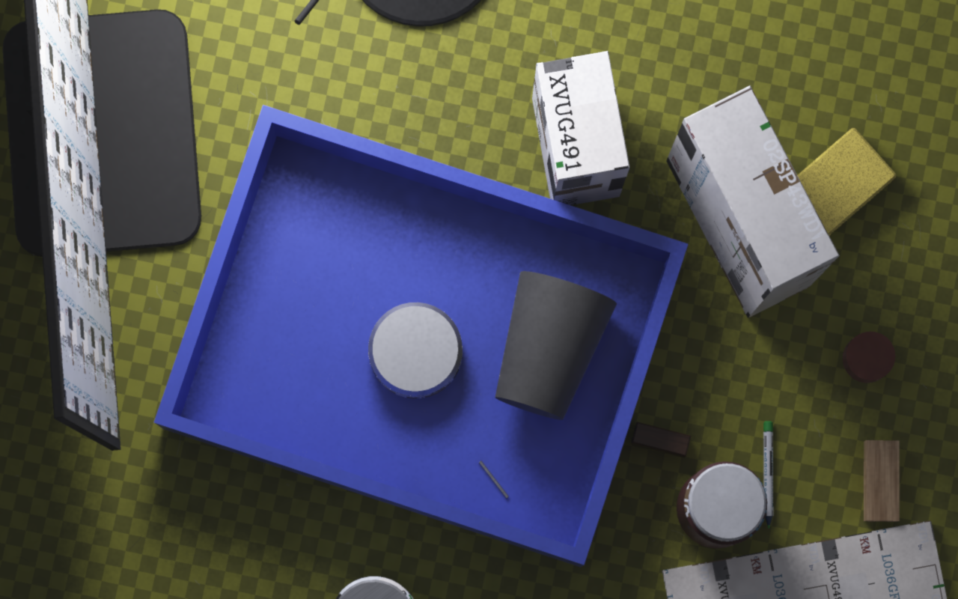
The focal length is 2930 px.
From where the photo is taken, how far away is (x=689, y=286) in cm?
267.9

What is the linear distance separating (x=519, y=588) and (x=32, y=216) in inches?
22.02

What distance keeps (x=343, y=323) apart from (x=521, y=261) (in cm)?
17.2

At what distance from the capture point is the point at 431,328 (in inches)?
103.75

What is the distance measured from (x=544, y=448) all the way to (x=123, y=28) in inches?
21.54

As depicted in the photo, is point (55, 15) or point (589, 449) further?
point (589, 449)

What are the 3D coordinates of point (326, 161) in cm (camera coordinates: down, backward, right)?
(-12.7, -268.8, -14.0)

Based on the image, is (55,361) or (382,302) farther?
(382,302)

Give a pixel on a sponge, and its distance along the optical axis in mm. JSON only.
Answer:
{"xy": [845, 179], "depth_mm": 2662}

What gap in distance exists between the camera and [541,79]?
2533mm

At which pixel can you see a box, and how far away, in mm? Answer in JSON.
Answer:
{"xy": [580, 129], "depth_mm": 2528}

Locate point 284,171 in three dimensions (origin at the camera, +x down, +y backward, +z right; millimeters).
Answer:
(-118, -2687, -179)

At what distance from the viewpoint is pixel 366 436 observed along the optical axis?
265.8cm

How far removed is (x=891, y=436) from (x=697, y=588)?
0.226 m

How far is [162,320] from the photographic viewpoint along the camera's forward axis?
2673 millimetres

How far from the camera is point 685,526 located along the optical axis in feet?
8.541

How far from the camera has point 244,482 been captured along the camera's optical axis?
2.656m

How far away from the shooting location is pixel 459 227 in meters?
2.681
